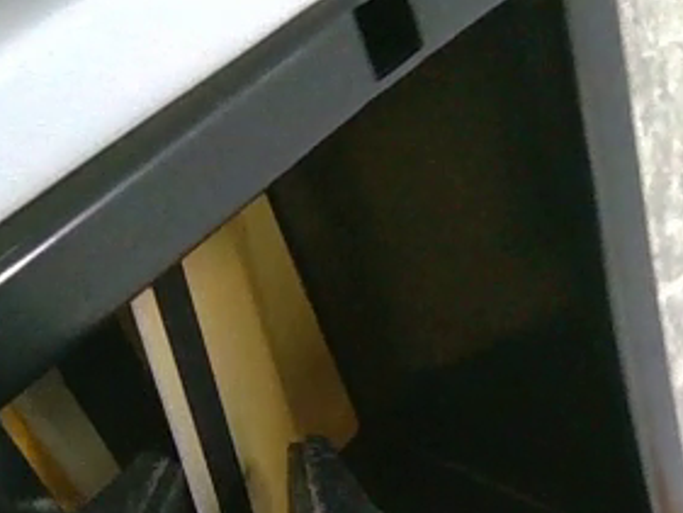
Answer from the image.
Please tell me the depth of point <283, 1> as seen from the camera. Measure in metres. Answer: About 0.079 metres from the camera.
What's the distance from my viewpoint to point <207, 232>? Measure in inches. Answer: Looks like 3.0 inches.
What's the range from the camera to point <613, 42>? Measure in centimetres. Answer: I'd estimate 11.3 centimetres.
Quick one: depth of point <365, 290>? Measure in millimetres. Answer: I'd estimate 171 millimetres.
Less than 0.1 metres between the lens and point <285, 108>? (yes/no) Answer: Yes.
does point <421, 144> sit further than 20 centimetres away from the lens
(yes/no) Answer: No.
